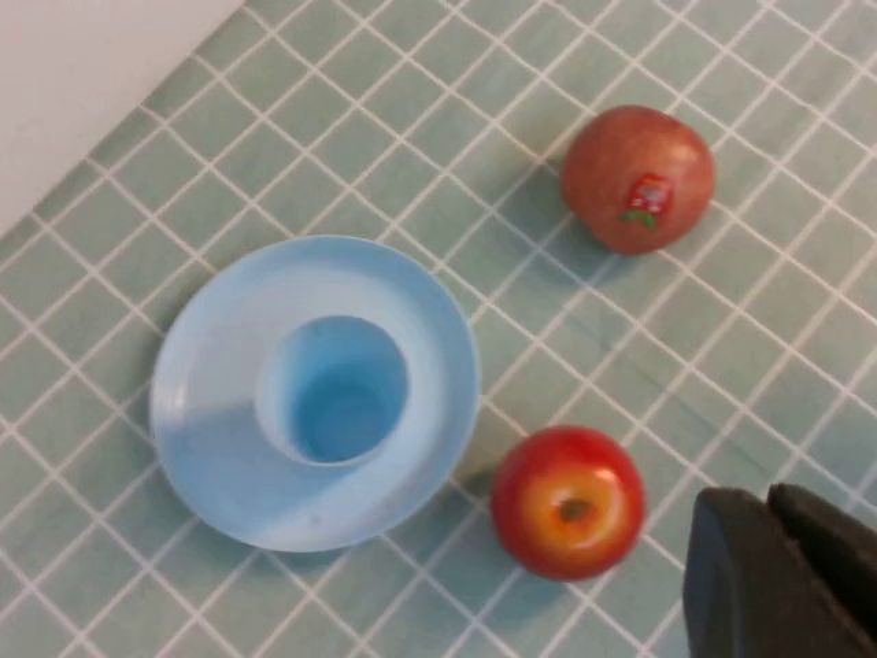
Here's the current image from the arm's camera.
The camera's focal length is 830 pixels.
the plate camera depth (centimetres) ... 48.3
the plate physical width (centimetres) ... 19.2
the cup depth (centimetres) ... 47.3
